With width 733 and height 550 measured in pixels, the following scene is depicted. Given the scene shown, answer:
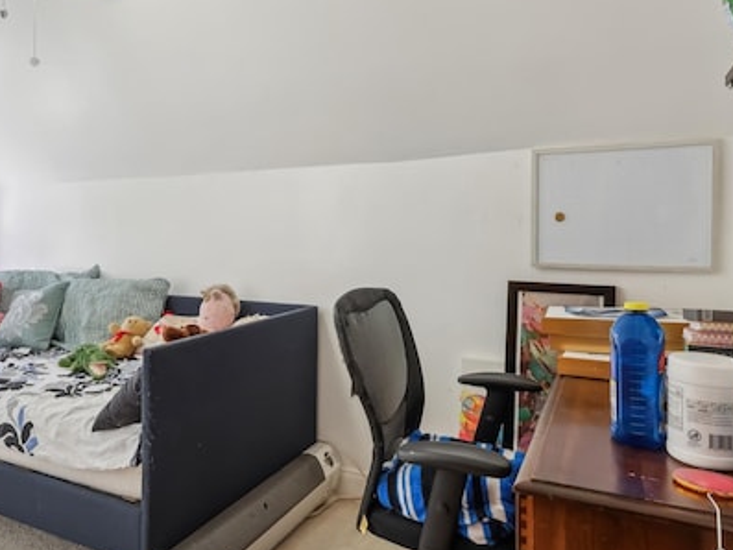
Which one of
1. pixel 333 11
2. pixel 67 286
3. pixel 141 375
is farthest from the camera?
pixel 67 286

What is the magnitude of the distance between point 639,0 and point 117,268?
2.81 metres

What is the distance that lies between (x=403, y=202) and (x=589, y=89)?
83cm

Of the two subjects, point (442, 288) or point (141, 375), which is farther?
point (442, 288)

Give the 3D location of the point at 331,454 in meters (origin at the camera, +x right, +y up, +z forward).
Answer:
(-0.17, -0.80, 2.57)

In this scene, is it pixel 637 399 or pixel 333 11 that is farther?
pixel 333 11

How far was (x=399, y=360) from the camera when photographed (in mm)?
1733

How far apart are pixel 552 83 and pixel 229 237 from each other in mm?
1648

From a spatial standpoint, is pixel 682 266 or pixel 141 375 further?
pixel 682 266

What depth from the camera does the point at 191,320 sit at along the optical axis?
2.65m

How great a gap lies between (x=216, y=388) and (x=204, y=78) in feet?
4.59

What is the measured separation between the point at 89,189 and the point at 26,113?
553 mm

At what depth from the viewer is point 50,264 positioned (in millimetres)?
3354

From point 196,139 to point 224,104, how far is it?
317 mm

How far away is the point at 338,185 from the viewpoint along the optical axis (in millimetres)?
2553

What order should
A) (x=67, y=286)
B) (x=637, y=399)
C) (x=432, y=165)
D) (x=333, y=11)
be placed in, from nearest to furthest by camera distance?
1. (x=637, y=399)
2. (x=333, y=11)
3. (x=432, y=165)
4. (x=67, y=286)

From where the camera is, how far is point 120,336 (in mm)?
2574

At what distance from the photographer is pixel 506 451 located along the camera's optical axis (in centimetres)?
163

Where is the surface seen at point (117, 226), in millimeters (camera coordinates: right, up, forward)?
(-1487, 290, 3125)

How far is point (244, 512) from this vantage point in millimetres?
1956

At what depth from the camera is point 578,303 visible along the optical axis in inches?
86.2

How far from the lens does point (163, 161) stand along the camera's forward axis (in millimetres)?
2875

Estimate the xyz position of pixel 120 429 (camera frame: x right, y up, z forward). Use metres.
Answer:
(-0.79, -0.49, 1.73)
